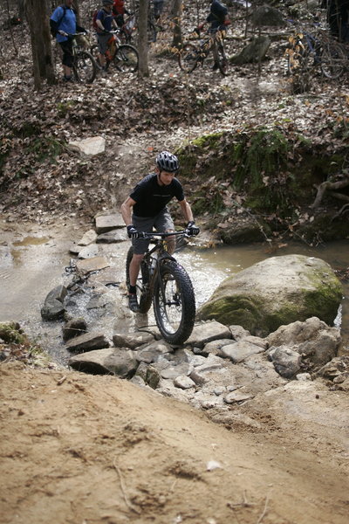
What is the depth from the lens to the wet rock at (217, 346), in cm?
582.0
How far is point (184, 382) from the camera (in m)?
5.078
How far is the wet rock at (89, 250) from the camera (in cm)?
922.7
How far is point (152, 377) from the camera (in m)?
5.039
